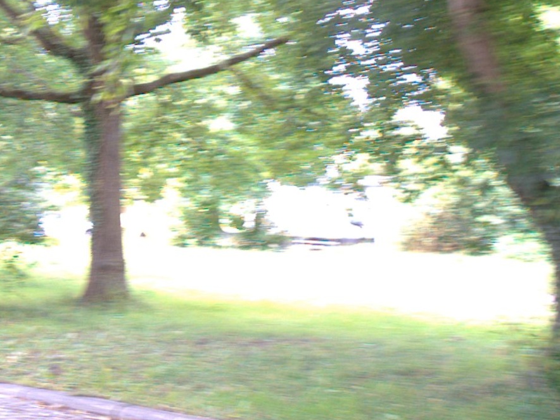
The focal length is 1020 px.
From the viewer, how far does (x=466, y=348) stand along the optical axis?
1126cm

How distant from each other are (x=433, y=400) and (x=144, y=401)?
216 centimetres

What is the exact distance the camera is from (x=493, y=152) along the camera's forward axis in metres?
6.52

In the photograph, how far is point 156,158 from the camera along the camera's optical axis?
19997 millimetres

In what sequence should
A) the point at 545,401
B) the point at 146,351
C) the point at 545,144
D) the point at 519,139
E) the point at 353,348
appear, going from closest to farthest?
the point at 545,144 → the point at 519,139 → the point at 545,401 → the point at 146,351 → the point at 353,348

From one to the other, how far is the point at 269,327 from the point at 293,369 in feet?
13.0

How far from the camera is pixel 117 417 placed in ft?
24.2

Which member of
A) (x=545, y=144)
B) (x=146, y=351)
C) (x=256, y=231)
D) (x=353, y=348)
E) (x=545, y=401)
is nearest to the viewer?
(x=545, y=144)

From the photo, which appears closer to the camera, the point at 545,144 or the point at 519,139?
the point at 545,144

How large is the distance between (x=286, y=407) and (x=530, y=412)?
1.69m

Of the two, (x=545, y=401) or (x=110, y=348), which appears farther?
(x=110, y=348)

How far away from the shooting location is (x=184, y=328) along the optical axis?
12.4 m

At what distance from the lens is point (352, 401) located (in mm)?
6787

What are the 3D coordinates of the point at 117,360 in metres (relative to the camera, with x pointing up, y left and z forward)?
(-1.33, 1.51, 9.39)

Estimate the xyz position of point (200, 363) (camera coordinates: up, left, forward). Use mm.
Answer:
(-1361, 736, 9445)

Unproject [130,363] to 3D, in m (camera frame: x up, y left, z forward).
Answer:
(-1.36, 1.40, 9.44)

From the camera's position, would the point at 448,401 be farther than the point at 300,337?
No

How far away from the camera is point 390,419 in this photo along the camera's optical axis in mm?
6955

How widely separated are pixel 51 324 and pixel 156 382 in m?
3.81

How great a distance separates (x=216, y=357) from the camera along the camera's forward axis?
10.1m

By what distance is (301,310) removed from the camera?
55.0 ft

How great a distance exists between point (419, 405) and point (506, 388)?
3.60 feet

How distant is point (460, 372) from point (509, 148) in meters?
3.47
